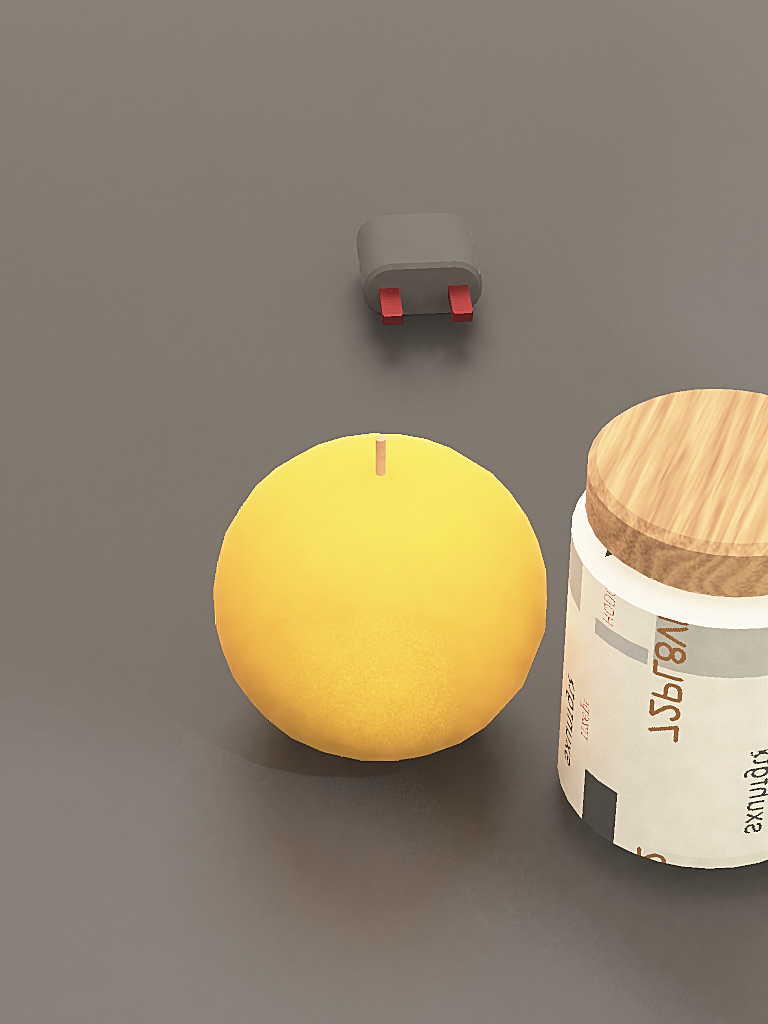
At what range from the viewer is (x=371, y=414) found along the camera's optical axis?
0.755m

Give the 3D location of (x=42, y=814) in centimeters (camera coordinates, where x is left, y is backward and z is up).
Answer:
(8.4, -61.6, -7.5)

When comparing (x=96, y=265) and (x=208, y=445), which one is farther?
(x=96, y=265)

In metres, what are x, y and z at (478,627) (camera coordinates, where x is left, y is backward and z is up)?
(-0.022, -0.590, -0.027)

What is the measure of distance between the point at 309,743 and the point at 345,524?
5.9 centimetres

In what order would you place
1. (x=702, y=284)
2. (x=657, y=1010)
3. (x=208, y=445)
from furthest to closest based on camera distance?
(x=702, y=284) → (x=208, y=445) → (x=657, y=1010)

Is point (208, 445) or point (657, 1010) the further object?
point (208, 445)

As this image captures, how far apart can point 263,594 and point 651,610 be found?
9.7 cm

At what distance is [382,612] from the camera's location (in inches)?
22.93

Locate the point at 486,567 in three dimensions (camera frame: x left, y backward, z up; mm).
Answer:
(-24, -592, -13)

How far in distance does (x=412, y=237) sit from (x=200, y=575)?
6.39 inches

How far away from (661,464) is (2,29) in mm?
483

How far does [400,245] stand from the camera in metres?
0.796

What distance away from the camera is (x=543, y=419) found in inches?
29.64

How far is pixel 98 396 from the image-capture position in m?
0.762

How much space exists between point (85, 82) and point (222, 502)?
269 millimetres

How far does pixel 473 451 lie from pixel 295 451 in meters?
0.053

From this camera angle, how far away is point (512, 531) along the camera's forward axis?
603 millimetres

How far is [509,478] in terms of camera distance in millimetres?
729

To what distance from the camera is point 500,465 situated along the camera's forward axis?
0.734 m

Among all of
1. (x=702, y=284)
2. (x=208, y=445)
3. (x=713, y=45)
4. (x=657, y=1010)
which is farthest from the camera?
(x=713, y=45)

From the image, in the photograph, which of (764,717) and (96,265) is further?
(96,265)

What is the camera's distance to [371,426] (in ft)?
2.460
